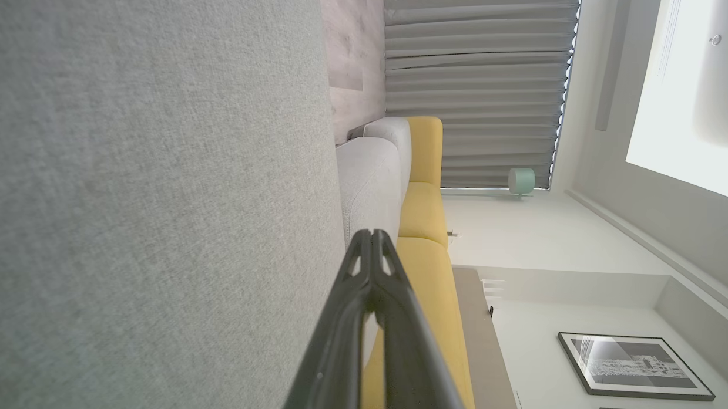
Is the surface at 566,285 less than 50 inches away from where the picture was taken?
no
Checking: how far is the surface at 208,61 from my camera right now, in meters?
It's about 0.147 meters away.
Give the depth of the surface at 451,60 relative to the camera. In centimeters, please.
324.0 centimeters, roughly.
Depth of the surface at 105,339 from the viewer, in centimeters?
Estimated at 9.9 centimeters.
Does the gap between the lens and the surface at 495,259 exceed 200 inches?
no
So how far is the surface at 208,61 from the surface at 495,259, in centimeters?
Roughly 221.2 centimeters.
